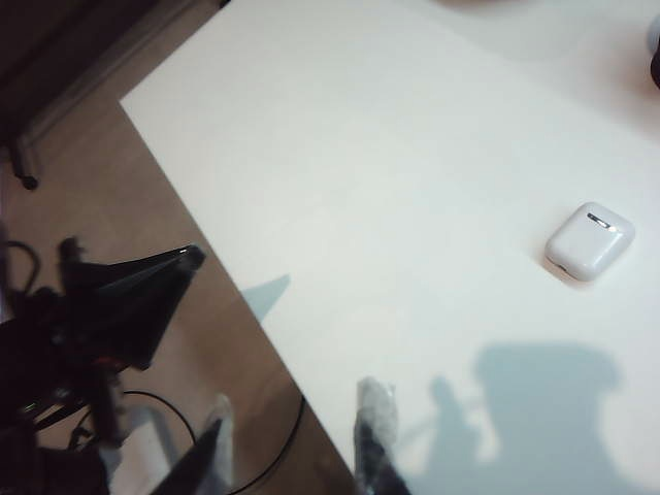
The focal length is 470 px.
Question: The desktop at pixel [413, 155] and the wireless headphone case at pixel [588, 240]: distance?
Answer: 7.2 inches

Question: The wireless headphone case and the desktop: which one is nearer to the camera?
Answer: the wireless headphone case

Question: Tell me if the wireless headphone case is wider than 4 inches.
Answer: no

